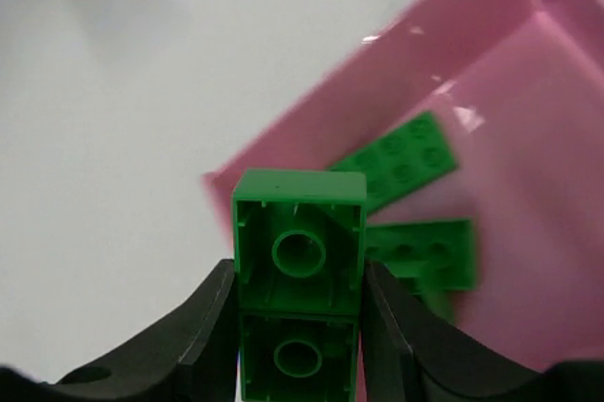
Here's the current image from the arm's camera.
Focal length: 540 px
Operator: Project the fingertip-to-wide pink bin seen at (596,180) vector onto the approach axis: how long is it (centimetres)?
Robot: 7.1 cm
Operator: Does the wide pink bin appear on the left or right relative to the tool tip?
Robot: right
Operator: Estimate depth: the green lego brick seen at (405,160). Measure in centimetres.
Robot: 26.2 cm
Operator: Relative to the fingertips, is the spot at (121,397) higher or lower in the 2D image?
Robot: lower
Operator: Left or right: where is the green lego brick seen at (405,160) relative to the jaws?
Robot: right
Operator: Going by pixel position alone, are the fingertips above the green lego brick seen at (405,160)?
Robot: no
